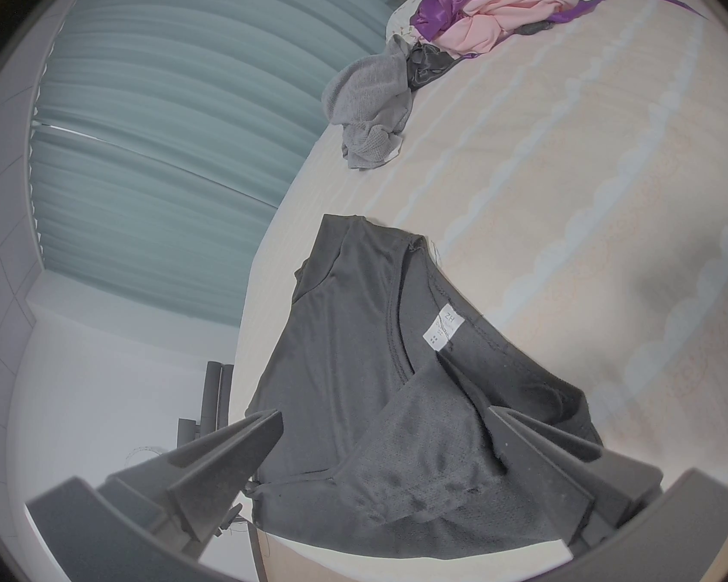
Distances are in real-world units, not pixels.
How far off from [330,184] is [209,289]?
206.9 centimetres

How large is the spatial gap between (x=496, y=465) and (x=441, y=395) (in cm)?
5.3

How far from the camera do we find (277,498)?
0.263 m

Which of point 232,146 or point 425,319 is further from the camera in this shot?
point 232,146

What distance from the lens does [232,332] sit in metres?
2.455

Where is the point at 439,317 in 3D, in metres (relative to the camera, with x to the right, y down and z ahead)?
(0.055, 0.019, 0.157)

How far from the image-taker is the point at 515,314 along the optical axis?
0.116m

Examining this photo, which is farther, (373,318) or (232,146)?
(232,146)

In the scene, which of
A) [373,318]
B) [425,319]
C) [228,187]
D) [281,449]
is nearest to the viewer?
[425,319]

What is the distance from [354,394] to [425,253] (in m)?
0.146

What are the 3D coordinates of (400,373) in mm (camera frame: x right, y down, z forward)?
(28, 64, 165)

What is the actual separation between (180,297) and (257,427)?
2.611 metres

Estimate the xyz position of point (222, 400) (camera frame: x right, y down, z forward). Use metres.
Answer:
(-1.382, 1.029, 1.798)

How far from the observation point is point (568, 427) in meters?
0.068

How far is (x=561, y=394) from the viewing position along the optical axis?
78 mm

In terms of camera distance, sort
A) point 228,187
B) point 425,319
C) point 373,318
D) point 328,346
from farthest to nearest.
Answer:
point 228,187, point 328,346, point 373,318, point 425,319

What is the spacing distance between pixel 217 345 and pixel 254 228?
55.96 inches

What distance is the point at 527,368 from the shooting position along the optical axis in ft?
0.321

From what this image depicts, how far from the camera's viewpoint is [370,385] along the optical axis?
7.38 inches

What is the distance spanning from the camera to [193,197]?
1318 millimetres

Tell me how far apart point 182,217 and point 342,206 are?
1.748 metres

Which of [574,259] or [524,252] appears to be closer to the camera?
[574,259]

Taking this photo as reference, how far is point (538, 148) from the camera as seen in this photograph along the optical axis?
0.401 feet
